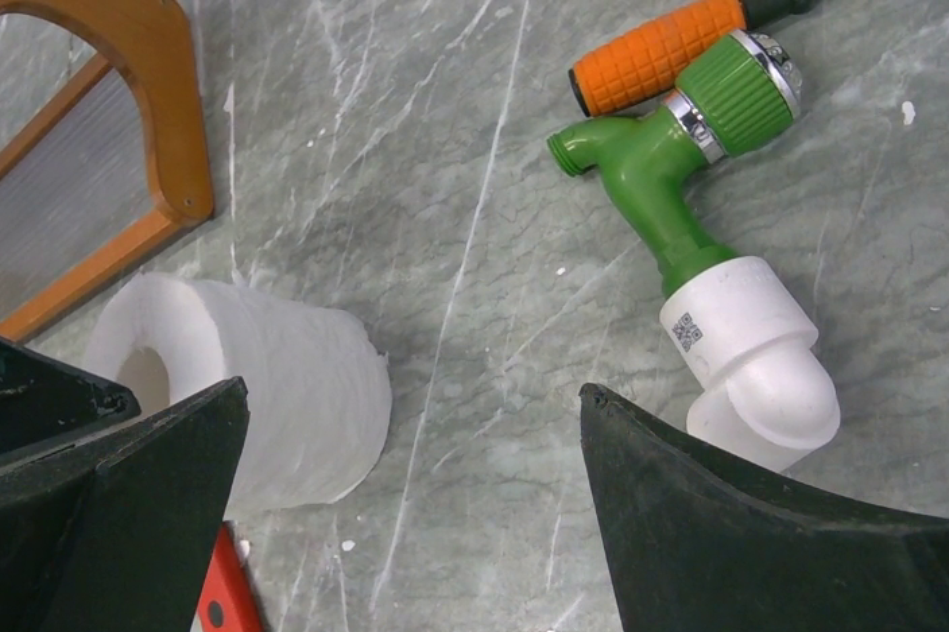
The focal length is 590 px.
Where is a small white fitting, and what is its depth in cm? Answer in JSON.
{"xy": [763, 414], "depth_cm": 16.9}
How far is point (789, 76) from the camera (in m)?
0.188
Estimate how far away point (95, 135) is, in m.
0.455
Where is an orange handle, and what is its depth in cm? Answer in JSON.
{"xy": [624, 70], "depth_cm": 22.6}
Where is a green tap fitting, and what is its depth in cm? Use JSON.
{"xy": [728, 108], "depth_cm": 19.5}
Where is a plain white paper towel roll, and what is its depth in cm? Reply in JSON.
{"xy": [188, 333], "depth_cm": 22.2}
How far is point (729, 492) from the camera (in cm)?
7.8
